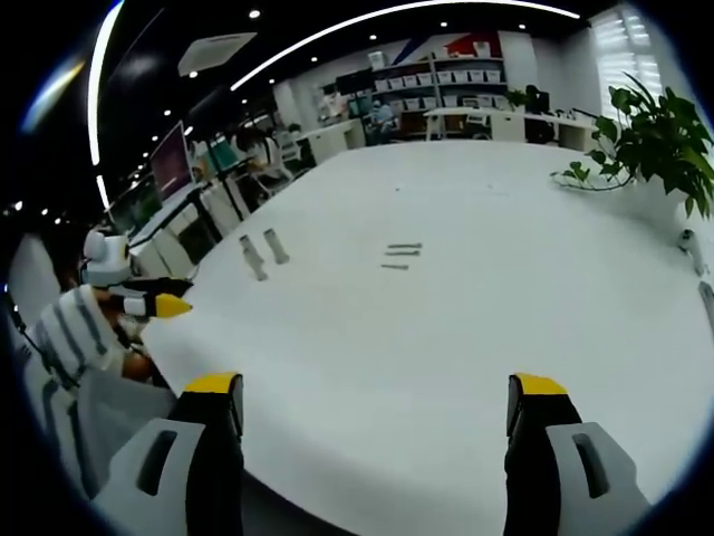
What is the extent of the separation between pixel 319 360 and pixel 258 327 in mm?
118

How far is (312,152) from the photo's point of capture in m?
3.138

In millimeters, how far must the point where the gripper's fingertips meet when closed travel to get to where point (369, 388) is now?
94

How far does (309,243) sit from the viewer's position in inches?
17.34

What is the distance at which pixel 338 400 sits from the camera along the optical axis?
0.202m

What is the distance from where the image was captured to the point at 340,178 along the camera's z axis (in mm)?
726

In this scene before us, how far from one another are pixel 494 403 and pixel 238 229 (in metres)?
0.728

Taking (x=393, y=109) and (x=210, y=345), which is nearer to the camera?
(x=210, y=345)

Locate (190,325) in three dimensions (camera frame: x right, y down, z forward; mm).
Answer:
(-331, 99, 340)

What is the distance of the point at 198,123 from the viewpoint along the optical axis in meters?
1.285

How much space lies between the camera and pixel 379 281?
12.39 inches

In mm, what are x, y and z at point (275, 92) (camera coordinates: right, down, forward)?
(-2349, -4548, 4317)

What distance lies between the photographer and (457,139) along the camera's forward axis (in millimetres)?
3920

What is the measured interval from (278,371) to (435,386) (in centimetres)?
17.2

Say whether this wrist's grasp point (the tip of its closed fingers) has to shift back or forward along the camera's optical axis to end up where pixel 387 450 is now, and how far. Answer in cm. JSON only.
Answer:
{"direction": "forward", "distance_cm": 3.1}

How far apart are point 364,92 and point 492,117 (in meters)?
3.371

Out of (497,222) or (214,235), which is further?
(214,235)

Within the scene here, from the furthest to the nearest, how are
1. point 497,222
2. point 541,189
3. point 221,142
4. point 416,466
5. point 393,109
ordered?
point 393,109
point 221,142
point 541,189
point 497,222
point 416,466

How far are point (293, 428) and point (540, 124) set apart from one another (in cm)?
395.7

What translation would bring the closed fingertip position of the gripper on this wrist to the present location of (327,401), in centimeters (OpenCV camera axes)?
(-4.4, 6.4, 7.8)

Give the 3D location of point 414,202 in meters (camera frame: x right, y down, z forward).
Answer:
(0.096, -0.145, 0.469)

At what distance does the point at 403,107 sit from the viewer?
4121 mm

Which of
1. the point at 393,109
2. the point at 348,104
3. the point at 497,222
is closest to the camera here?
the point at 497,222

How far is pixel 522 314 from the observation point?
0.219 meters

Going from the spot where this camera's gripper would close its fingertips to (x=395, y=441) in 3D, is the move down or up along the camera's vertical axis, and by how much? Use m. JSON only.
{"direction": "down", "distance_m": 0.081}

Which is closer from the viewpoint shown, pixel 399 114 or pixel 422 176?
pixel 422 176

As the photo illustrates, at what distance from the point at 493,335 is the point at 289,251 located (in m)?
0.374
